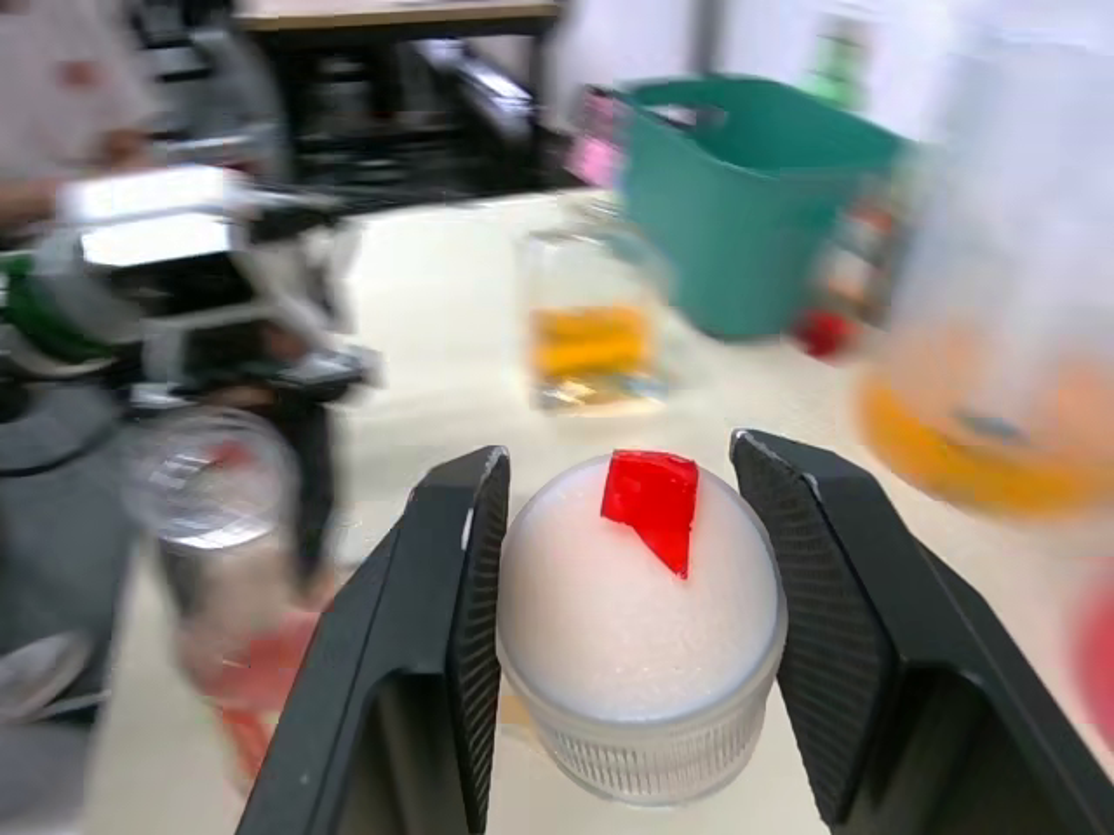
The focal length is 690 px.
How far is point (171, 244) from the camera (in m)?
0.199
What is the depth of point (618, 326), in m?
0.467
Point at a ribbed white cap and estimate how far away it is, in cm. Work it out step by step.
Position in the image: (637, 618)
Edges: (628, 802), (654, 453)
Size in the image = sqrt((654 - 628)^2 + (802 - 453)^2) = 350 px
Real size ≈ 4.2 cm
Distance from the camera = focal length * real size / size in the image = 690 * 4.2 / 350 = 8.3 cm
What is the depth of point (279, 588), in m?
0.197
